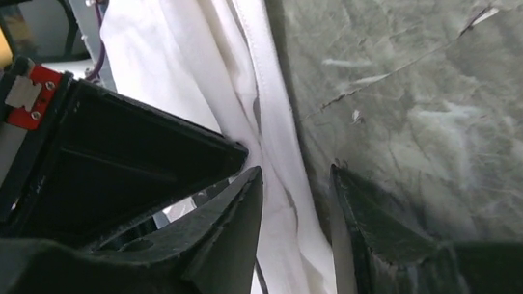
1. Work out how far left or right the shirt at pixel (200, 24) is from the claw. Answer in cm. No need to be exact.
4cm to the left, more or less.
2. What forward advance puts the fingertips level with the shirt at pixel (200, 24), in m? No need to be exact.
It's 0.07m.
